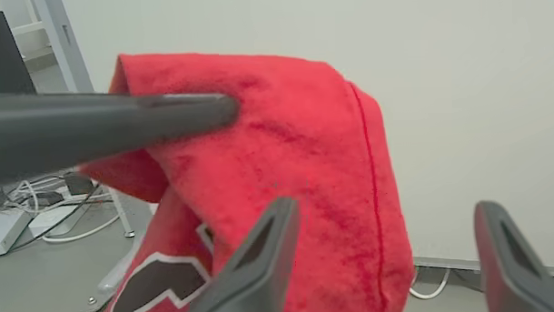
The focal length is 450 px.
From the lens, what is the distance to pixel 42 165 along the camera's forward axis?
0.135m

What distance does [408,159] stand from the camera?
67.7cm

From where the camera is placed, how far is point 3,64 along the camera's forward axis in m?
1.957

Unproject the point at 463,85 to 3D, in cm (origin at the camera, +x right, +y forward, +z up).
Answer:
(25.9, 59.2, 10.2)

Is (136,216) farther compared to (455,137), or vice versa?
(136,216)

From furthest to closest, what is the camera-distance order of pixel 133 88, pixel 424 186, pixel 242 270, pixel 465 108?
pixel 424 186 > pixel 465 108 > pixel 133 88 > pixel 242 270

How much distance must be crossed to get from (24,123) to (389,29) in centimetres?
54.7

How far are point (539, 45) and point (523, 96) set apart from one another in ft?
0.237

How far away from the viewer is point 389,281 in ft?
0.471

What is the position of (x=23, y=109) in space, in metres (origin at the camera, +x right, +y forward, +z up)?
(-0.063, 0.131, 0.011)

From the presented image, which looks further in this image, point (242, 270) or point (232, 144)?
point (232, 144)

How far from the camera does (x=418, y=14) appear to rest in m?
0.578

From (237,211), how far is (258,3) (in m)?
0.574

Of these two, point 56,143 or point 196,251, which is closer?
point 56,143

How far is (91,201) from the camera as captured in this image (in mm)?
1353

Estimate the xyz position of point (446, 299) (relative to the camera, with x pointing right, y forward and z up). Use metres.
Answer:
(0.304, 0.752, -0.263)

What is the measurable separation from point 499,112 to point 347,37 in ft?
0.795

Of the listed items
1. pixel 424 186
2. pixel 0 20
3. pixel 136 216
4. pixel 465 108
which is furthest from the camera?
pixel 0 20

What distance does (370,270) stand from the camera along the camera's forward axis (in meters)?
0.142

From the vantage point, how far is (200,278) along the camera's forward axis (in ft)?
0.525

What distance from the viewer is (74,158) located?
13.8 centimetres

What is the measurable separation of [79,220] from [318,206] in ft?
4.161

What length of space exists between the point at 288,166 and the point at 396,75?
52.1 centimetres
